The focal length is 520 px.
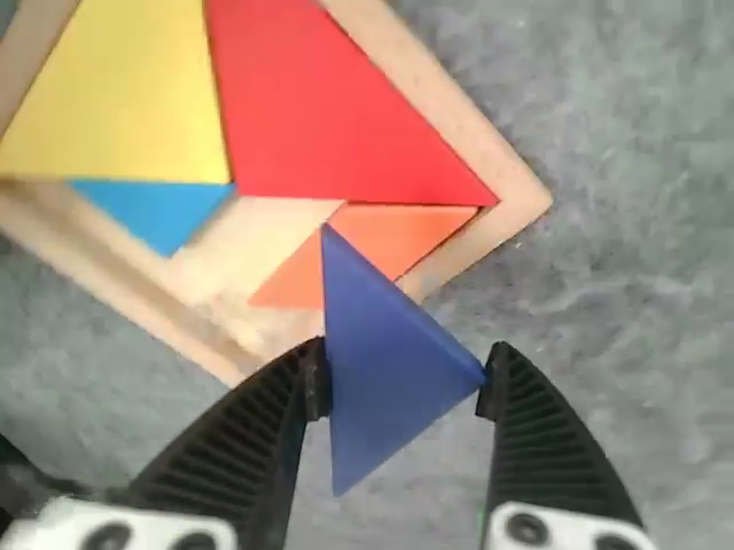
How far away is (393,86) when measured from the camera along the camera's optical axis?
12.9cm

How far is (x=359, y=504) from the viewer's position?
0.777ft

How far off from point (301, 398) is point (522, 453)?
45mm

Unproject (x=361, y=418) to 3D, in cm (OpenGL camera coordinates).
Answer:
(0.0, -3.7, -13.0)

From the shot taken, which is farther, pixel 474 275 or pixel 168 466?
pixel 474 275

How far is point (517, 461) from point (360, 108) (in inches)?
3.53

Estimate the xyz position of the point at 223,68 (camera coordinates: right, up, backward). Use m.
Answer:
(-0.035, 0.050, -0.130)

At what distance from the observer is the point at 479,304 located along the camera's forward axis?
17.1 centimetres

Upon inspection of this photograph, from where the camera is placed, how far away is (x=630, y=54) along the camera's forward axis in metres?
0.126

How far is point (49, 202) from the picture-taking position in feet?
0.530

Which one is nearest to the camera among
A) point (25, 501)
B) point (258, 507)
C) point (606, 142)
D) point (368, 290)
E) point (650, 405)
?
point (258, 507)

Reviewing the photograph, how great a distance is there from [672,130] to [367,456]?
0.116 metres

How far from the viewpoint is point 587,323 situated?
0.562ft

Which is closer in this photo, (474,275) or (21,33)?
(21,33)

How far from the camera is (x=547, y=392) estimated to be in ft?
0.350

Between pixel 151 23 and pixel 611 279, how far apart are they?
14.6 cm

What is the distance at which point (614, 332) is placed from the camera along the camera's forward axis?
0.565 ft

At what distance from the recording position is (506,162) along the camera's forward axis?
5.44 inches

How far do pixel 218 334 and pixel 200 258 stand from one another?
33 millimetres

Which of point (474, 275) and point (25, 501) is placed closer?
point (474, 275)

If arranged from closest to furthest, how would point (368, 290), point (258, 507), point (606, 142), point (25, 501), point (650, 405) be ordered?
1. point (258, 507)
2. point (368, 290)
3. point (606, 142)
4. point (650, 405)
5. point (25, 501)

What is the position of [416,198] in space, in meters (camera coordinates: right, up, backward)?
(0.015, 0.020, -0.144)
